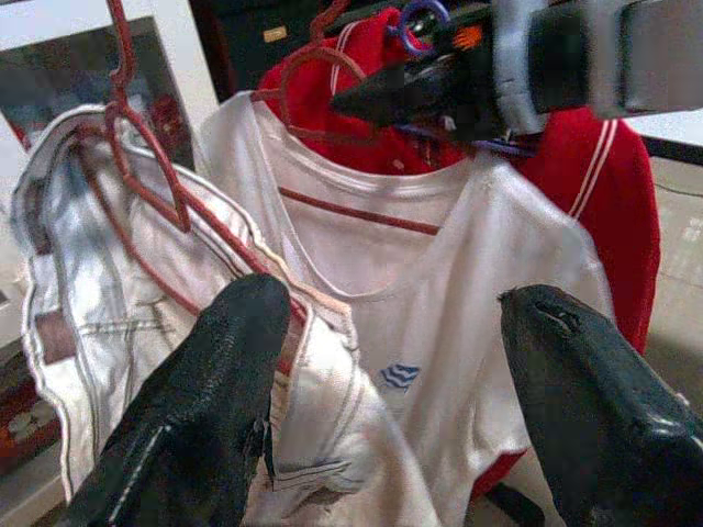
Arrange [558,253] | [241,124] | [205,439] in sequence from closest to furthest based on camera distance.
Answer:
[205,439], [558,253], [241,124]

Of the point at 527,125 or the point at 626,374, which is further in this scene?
the point at 527,125

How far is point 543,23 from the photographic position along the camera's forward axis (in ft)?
0.68

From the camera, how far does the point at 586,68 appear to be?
20.4 centimetres

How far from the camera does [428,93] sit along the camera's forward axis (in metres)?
0.23

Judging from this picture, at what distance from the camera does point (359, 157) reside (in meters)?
0.37

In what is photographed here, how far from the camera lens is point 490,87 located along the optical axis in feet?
0.74

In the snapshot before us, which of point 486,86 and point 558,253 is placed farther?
point 558,253

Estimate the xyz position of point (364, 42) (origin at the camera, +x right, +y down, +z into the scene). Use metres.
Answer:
(0.006, -0.162, 0.324)

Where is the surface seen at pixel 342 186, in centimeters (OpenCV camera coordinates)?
(-1.1, -6.4, 36.6)

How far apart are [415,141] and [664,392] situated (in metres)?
0.31

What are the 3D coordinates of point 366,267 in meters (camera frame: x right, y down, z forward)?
(0.010, 0.003, 0.396)

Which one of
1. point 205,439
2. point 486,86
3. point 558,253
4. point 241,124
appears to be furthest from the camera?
point 241,124

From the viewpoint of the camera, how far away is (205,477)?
0.212ft

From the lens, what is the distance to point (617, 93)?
198mm

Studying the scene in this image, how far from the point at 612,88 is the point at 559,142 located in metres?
0.14

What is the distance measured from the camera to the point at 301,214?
400 millimetres

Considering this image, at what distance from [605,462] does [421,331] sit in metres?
0.32

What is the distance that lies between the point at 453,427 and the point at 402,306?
0.13 metres

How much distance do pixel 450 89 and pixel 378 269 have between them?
0.19 metres

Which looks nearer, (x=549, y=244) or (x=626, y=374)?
(x=626, y=374)

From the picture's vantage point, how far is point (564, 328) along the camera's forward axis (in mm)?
78
